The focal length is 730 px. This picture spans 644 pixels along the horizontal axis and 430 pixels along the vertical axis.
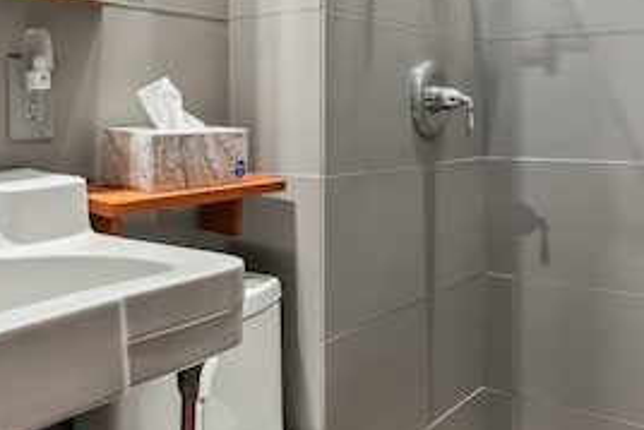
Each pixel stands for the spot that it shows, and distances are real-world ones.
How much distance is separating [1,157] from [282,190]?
20.4 inches

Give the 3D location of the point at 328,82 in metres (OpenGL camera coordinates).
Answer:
(0.01, 0.25, -1.32)

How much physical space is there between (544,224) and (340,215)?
669 mm

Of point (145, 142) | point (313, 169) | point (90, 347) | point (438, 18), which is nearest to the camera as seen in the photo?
point (90, 347)

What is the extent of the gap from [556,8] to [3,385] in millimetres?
1553

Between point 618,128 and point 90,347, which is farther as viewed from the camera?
point 618,128

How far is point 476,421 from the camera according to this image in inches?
75.3

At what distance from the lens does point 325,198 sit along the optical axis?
134 centimetres

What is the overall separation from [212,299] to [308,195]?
2.00 ft

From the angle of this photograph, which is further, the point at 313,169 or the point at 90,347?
the point at 313,169

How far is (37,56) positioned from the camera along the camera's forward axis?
1058mm

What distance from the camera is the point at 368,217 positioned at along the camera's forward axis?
4.79 feet

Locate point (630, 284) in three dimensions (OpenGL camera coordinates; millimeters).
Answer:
(676, -141, -1741)

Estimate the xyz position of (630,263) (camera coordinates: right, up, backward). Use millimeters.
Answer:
(676, -93, -1735)

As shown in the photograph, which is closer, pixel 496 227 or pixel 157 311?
pixel 157 311

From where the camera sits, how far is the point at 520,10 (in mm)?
1787

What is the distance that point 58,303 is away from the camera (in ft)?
2.03

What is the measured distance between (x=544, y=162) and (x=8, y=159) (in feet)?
4.12

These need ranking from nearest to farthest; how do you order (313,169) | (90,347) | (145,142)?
(90,347) → (145,142) → (313,169)

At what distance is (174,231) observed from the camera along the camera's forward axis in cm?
133

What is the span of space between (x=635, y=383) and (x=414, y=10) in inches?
37.7

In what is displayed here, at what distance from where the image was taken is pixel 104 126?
1.21 m

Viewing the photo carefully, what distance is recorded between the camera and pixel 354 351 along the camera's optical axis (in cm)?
144
